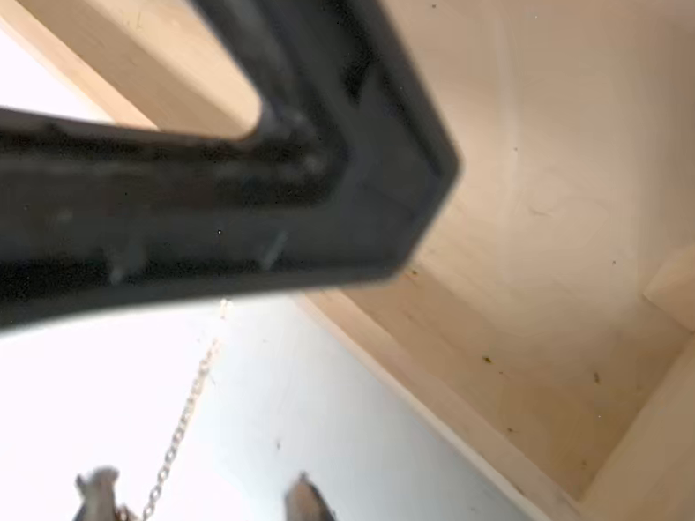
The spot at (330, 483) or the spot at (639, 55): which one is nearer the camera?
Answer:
the spot at (330, 483)
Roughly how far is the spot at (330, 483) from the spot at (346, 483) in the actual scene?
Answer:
0.004 metres
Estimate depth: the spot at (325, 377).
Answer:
0.188 metres
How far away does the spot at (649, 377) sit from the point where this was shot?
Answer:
0.195 metres
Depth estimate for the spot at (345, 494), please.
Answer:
0.184 metres
